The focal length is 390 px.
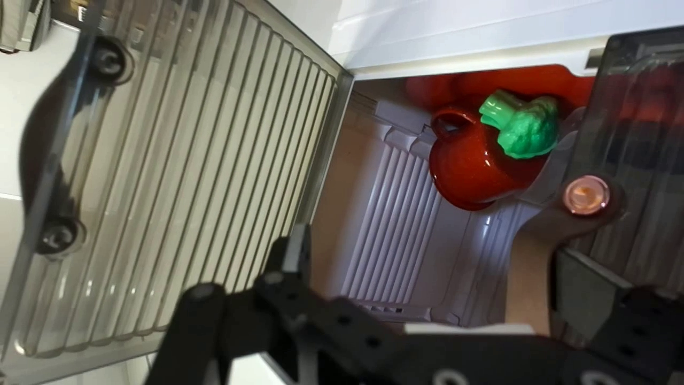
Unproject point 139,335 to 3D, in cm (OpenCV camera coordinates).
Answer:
(-11.0, 7.7, 21.3)

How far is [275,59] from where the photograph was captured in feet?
0.827

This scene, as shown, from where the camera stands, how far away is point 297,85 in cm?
28.0

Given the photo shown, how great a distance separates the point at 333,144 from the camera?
1.104ft

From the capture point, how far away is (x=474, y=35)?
0.207 metres

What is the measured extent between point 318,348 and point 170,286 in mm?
166

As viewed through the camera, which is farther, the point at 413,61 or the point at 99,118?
the point at 413,61

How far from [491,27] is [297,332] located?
17.9cm

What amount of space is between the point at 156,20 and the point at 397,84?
23.6 centimetres

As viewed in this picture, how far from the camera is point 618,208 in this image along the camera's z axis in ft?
0.461

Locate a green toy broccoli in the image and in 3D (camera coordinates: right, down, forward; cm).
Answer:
(526, 126), at (14.9, -5.4, 31.8)

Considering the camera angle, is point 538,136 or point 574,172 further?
point 538,136

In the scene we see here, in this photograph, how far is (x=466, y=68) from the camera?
0.211m

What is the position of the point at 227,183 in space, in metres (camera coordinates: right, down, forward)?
(-0.073, -0.006, 0.249)

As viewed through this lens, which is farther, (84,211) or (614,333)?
(84,211)

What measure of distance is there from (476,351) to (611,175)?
4.03 inches

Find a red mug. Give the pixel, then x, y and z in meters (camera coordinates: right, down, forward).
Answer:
[469,166], at (0.123, -0.025, 0.376)

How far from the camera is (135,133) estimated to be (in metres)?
0.186

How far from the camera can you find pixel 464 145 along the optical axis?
0.375 m
